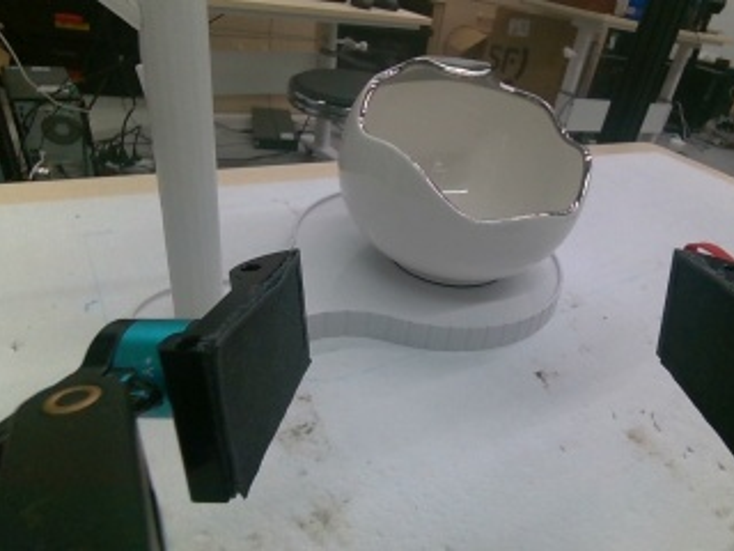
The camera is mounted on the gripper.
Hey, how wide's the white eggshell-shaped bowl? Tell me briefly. Just about 4.9 in.
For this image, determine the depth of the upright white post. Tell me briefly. Depth: 6.9 in.
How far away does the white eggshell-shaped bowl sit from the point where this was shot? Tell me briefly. The camera is 12.8 in from the white eggshell-shaped bowl.
